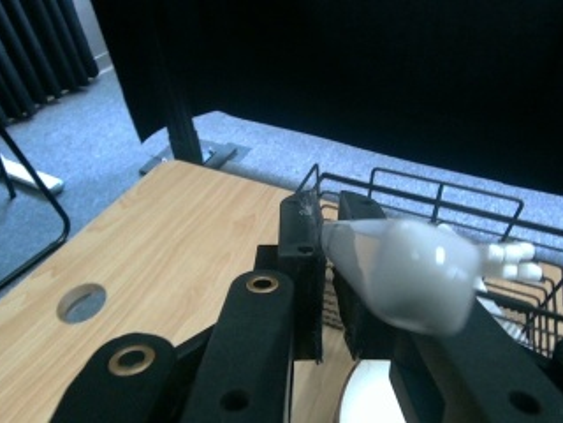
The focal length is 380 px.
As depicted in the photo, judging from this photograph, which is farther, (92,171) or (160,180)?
(92,171)

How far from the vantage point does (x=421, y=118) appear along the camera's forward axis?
1.162 metres

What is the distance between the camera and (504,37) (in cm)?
92.1

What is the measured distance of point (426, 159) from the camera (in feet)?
4.072

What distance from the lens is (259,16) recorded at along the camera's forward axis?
1.224 metres

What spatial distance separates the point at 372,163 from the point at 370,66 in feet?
1.666

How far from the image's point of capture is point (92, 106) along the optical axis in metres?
2.042

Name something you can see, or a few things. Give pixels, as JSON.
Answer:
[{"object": "white ceramic soup spoon", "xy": [410, 268]}]

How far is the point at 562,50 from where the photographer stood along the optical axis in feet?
2.880

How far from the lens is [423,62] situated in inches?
41.49

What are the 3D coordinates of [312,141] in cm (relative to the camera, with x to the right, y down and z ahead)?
(13.8, -31.1, 170.8)

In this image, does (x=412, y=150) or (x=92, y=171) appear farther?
(x=92, y=171)

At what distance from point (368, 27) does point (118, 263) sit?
3.153ft

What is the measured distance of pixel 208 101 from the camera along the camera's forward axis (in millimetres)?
1534

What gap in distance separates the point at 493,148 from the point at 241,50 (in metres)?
0.882

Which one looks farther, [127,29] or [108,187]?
[108,187]

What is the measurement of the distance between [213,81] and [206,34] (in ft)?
0.592

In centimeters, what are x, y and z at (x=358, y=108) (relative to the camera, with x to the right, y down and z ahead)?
(25.1, -33.8, 124.8)
